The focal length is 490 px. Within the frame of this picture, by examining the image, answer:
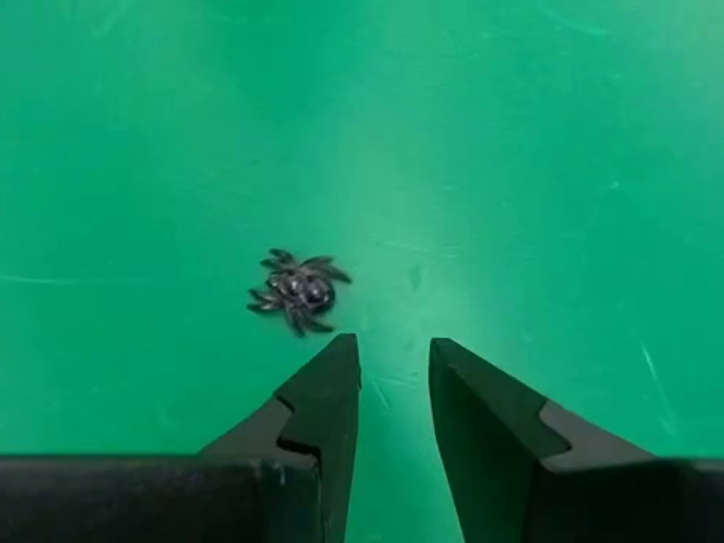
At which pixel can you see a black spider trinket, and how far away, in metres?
(299, 287), 0.162 metres

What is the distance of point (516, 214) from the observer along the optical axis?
0.572 feet

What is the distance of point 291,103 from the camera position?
0.18 m

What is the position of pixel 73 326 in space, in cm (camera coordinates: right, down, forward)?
(-9.3, 1.8, 15.5)

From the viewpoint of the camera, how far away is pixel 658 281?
0.554 ft

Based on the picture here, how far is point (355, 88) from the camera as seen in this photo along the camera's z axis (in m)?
0.19

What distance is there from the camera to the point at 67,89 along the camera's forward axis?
0.598 feet

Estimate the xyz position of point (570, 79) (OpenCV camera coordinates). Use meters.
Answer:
(0.082, -0.076, 0.194)

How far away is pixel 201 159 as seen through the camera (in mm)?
176

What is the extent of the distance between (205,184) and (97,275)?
4.8 cm

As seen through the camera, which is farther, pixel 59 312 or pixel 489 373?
pixel 59 312

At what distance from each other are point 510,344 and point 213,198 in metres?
0.11

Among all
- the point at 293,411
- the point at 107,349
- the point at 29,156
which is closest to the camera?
the point at 293,411

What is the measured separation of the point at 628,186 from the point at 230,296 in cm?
14.8

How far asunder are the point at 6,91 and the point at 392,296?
165 millimetres

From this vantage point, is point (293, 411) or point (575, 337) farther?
point (575, 337)

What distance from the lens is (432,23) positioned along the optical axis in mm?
199

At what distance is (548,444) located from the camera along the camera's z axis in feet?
0.20
